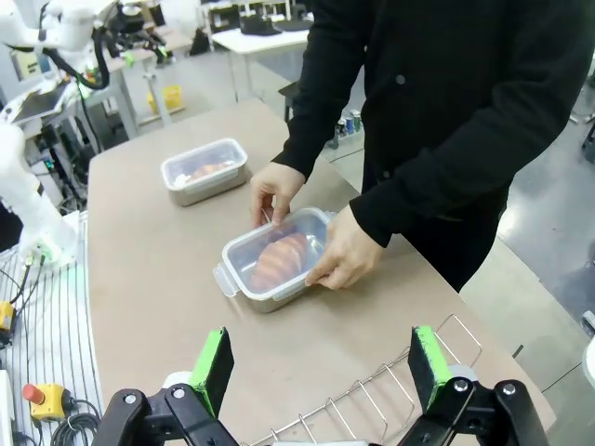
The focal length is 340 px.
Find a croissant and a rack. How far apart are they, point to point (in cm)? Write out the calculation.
Croissant: pixel (282, 260), depth ~ 54.1 cm
Rack: pixel (337, 408), depth ~ 41.0 cm
Gap across the image ~ 20.7 cm
Depth gap = 54.1 - 41.0 = 13.1 cm
Distance = sqrt(gap across the image**2 + depth gap**2) = sqrt(20.7**2 + 13.1**2) = 24.5 cm
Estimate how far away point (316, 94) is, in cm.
54.5
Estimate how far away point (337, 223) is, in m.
0.480
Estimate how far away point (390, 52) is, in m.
0.473
